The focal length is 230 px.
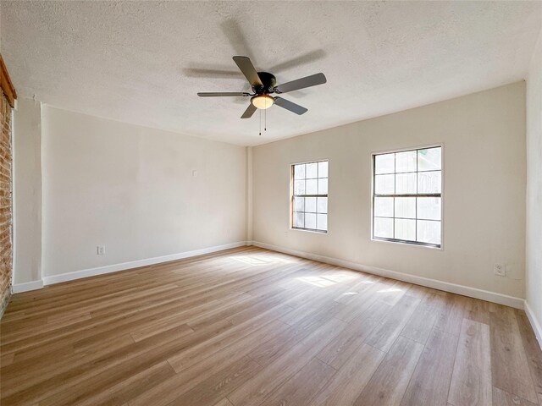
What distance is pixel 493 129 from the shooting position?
2.73 m

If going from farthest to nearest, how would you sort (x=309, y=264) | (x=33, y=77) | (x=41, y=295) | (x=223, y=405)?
(x=309, y=264)
(x=41, y=295)
(x=33, y=77)
(x=223, y=405)

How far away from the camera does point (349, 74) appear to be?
2.39 metres

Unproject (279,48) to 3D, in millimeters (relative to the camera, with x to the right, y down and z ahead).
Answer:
(70, -1349, 1976)

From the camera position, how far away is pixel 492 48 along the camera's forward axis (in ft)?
6.52

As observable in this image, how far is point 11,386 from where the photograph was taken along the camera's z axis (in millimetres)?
1509

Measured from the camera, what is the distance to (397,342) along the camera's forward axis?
2.00m

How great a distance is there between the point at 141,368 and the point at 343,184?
146 inches

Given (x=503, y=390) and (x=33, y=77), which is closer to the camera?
(x=503, y=390)

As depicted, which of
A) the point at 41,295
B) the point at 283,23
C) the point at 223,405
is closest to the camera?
the point at 223,405

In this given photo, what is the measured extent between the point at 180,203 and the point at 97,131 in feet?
6.01

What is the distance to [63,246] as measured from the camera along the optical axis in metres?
3.44

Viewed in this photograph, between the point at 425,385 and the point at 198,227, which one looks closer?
the point at 425,385

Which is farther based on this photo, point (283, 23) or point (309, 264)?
point (309, 264)

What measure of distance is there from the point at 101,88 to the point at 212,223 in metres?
3.25

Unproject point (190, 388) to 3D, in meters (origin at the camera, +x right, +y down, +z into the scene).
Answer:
(-0.53, 1.24, 1.50)

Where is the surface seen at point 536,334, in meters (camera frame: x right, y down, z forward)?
(2.41, 1.20, 2.05)

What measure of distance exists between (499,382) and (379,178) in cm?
278

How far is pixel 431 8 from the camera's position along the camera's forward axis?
1.58m

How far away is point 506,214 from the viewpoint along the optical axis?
2.67m

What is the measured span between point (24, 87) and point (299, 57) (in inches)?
128

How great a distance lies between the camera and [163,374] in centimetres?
162

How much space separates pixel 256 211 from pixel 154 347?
4149mm
